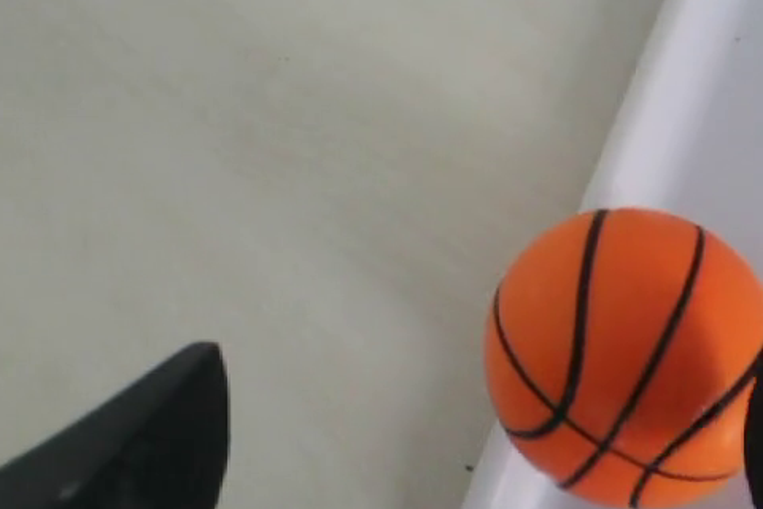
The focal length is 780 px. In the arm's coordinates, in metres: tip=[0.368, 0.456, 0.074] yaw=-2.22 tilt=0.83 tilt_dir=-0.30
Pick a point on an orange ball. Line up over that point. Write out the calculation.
Orange ball: at (627, 352)
Spot straight below the gripper: (530, 417)
Error right in the picture ≈ 0.018 m
Error up in the picture ≈ 0.009 m
Picture right, in the arm's axes = (cos(yaw), sin(yaw)) = (cos(-2.22), sin(-2.22)) = (-0.605, -0.797)
Picture up, in the arm's axes = (-sin(yaw), cos(yaw)) = (0.797, -0.605)
Move = error right · picture right + error up · picture up = 0.018 · (-0.605, -0.797) + 0.009 · (0.797, -0.605) = (-0.004, -0.020) m
Goal = tip + move = (0.368, 0.456) + (-0.004, -0.020) = (0.364, 0.436) m
Length of the move = √((-0.004)² + (-0.020)²) = 0.02040 m
Lined up already (within 0.02 m)? 0.02040 ≥ 0.02, so no
